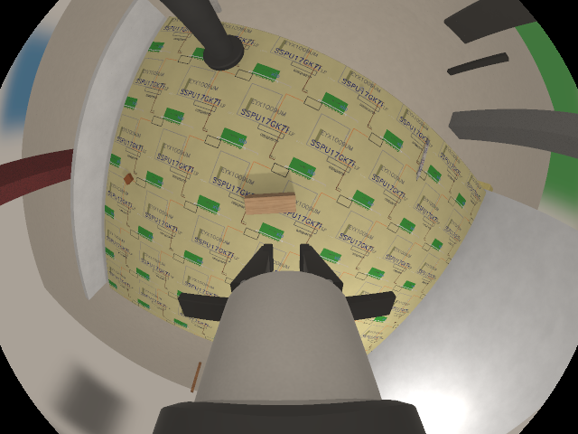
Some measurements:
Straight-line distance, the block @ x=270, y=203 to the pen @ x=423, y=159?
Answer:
0.389 m
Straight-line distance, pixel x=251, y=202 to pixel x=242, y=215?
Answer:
0.058 m
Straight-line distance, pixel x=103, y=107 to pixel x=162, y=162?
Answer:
0.249 m
